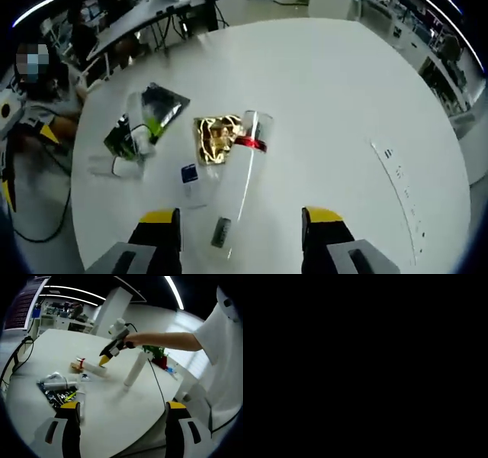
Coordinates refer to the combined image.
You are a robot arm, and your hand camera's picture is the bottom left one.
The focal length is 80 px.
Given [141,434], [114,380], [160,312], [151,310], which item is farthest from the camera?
[151,310]

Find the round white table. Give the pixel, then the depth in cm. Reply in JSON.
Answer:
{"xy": [114, 408], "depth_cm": 24.6}

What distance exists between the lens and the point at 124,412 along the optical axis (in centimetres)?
24.9

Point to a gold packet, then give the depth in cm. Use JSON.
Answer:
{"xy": [75, 366], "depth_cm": 32.4}

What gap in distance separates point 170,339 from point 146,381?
0.34 meters

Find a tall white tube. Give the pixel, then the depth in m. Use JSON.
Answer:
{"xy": [134, 370], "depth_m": 0.308}

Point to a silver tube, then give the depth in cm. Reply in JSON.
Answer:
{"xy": [57, 385], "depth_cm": 18.0}

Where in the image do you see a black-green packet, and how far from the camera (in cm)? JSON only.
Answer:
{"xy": [57, 396], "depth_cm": 17.2}

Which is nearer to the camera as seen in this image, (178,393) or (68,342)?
(68,342)

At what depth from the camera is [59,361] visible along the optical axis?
307 millimetres

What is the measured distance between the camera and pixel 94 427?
6.31 inches

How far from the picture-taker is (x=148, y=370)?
74.1 centimetres

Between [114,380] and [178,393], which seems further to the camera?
[178,393]

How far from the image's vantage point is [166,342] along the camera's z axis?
267 mm

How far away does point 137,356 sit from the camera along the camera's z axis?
104.2cm

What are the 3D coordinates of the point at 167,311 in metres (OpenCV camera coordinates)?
(1.623, -2.011, 2.099)

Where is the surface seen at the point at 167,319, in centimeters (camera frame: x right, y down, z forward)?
(155.2, -163.1, 215.5)

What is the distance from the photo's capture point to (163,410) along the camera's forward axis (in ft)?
1.07

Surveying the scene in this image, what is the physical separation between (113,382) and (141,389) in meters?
0.16

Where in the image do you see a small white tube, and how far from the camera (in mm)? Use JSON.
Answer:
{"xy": [79, 398], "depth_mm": 192}

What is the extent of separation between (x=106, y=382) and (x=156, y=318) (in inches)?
121.95

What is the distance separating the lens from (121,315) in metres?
2.71

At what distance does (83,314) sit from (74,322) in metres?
3.77
